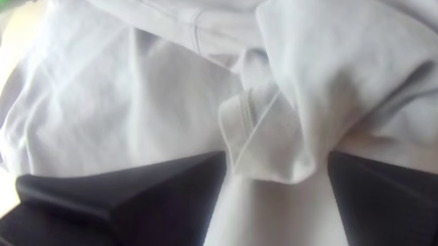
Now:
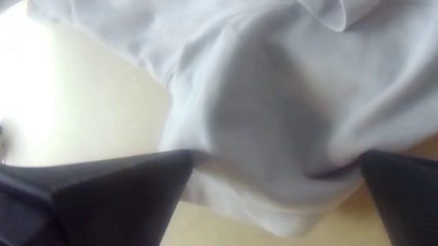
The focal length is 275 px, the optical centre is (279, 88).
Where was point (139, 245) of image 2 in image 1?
on the gripper
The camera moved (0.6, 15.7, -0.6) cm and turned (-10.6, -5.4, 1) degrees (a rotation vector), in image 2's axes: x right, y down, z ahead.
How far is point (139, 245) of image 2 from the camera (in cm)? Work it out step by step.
Match in image 1: it moves with the camera, so can't triangulate
Depth by eye ≈ 6.6 cm
